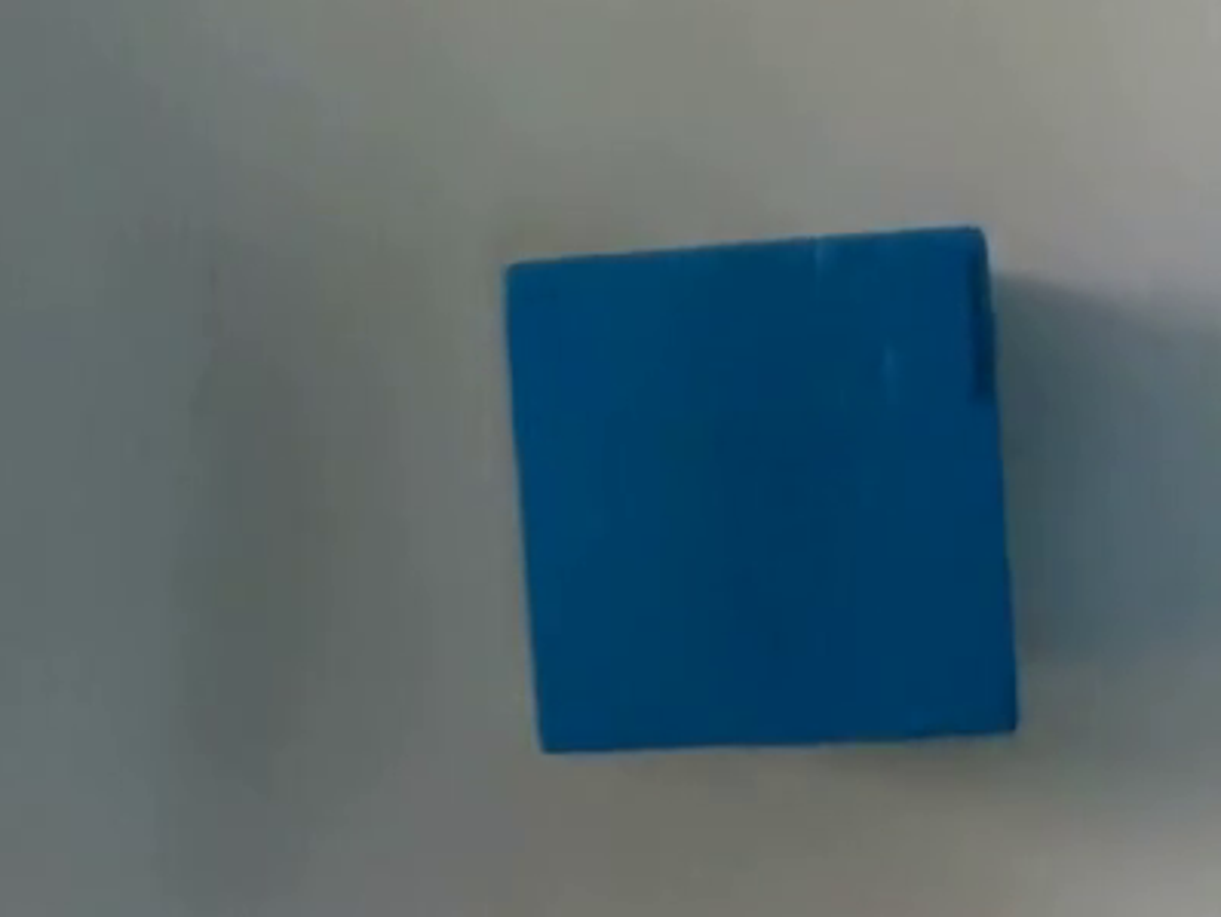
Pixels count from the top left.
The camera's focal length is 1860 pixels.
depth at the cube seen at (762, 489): 19.3 cm
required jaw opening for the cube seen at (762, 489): 4.9 cm
